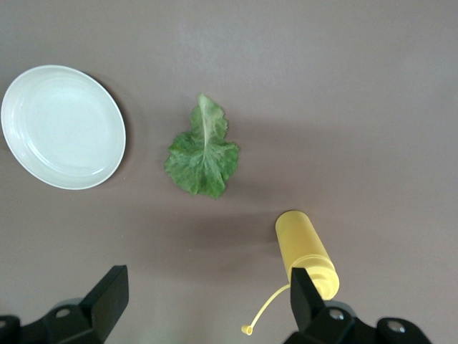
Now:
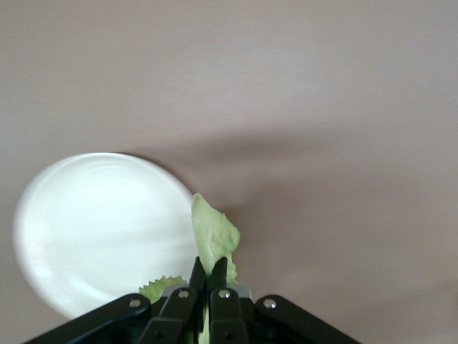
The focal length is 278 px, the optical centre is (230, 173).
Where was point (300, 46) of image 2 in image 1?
[210, 40]
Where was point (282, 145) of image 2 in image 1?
[186, 98]
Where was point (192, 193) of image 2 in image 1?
[123, 113]
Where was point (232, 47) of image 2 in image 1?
[169, 27]
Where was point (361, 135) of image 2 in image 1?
[235, 107]
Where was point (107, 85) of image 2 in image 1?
[83, 25]
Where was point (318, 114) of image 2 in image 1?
[212, 86]
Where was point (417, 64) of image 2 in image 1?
[276, 74]
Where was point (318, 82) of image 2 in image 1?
[216, 66]
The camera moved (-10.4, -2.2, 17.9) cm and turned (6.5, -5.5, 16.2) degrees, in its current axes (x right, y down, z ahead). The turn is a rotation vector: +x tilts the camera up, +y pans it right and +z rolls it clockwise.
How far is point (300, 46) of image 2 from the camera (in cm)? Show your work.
Same point in image 1: (210, 40)
Lens distortion: small
Without the rotation = (210, 40) rotated by (-6.5, 5.5, -16.2) degrees = (207, 84)
Shift in x = 207 - 300 = -93 px
Pixels from centre = 207 - 230 = -23 px
Depth = (focal length * move right - pixels from centre * move ahead) / shift = (278 * (-10.4) - (-23) * 17.9) / (-93) = (-2891.2 - (-411.7)) / (-93) = -2479.5 / (-93) = 26.7 cm
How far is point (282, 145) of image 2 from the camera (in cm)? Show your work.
Same point in image 1: (186, 98)
Lens distortion: small
Without the rotation = (186, 98) rotated by (-6.5, 5.5, -16.2) degrees = (199, 142)
Shift in x = 199 - 282 = -83 px
Pixels from centre = 199 - 230 = -31 px
Depth = (focal length * move right - pixels from centre * move ahead) / shift = (278 * (-10.4) - (-31) * 17.9) / (-83) = (-2891.2 - (-554.9)) / (-83) = -2336.3 / (-83) = 28.1 cm
